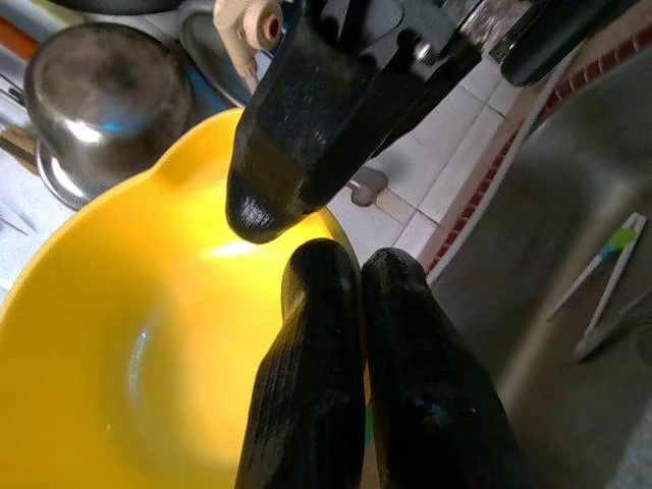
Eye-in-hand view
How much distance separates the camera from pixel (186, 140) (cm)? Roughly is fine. Looks like 14 centimetres.
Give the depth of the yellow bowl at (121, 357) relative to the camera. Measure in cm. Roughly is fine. About 15 centimetres from the camera.
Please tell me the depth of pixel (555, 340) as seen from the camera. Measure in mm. Maybe 426 millimetres.
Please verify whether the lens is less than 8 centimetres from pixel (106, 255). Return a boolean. false
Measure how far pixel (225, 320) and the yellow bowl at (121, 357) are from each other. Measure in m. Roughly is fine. The distance is about 0.04 metres.
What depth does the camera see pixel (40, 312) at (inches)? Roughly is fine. Roughly 5 inches.
